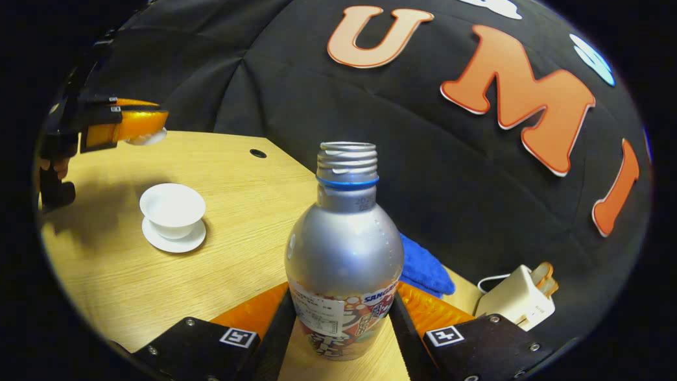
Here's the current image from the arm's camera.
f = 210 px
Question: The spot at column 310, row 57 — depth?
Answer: 471 millimetres

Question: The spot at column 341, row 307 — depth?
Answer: 83 millimetres

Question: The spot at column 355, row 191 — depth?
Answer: 85 millimetres

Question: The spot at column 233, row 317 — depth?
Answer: 81 millimetres

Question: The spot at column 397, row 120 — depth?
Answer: 423 millimetres

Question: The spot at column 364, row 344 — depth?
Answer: 108 millimetres

